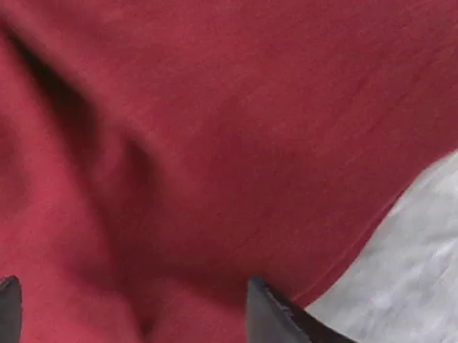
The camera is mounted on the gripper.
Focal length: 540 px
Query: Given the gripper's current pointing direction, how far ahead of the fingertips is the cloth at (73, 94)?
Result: Approximately 0.05 meters.
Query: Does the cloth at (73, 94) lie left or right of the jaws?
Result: Left.
